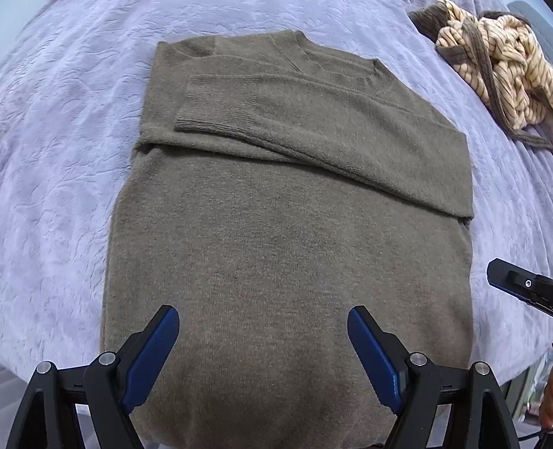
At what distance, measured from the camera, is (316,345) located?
18.5cm

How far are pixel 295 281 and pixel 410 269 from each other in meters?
0.12

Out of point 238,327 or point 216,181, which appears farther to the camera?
point 216,181

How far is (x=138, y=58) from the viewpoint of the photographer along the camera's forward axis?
225mm

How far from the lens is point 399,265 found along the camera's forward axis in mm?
223

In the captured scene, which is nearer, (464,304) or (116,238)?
(116,238)

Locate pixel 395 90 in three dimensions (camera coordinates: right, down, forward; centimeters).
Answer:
(17.7, -19.9, 29.3)

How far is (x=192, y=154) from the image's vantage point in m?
0.21

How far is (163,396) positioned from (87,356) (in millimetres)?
85

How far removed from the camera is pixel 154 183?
0.657 feet

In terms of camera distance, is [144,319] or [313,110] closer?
[144,319]

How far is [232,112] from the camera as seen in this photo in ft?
0.74

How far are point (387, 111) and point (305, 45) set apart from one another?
14.4cm

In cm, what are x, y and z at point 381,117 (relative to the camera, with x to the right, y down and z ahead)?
(13.1, -13.4, 26.7)

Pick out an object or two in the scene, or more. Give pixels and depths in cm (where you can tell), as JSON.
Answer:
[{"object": "lavender bedspread", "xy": [29, 168]}, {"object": "olive-brown knit sweater", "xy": [292, 248], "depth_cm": 20.9}, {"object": "crumpled cream striped garment", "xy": [507, 77]}]

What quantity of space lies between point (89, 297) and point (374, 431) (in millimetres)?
299

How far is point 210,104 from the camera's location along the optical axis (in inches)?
8.76

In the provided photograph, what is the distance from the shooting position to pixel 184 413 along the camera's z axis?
0.15 m
